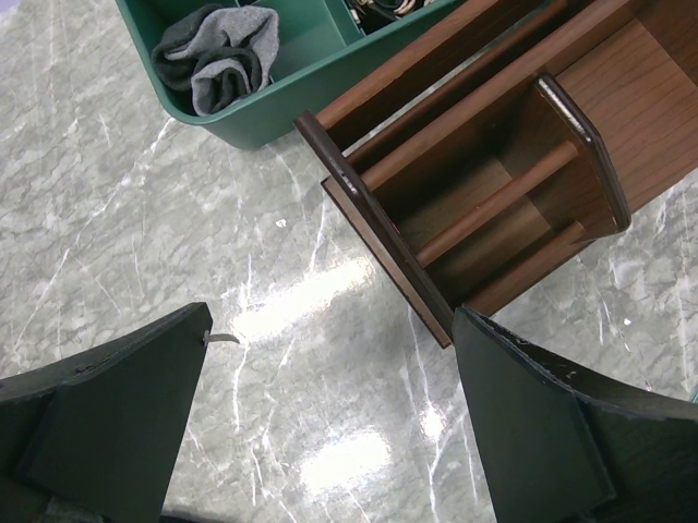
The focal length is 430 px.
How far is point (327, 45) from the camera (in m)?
0.324
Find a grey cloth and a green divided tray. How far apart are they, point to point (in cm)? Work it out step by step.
Grey cloth: pixel (219, 51), depth ≈ 25.2 cm
Green divided tray: pixel (316, 65), depth ≈ 24.0 cm
Offset across the image ≈ 6.1 cm
Depth offset = 25.2 − 24.0 = 1.2 cm
Distance = √(offset across the image² + depth offset²) = √(6.1² + 1.2²) = 6.2 cm
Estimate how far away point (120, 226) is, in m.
0.337
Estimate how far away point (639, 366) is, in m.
0.293
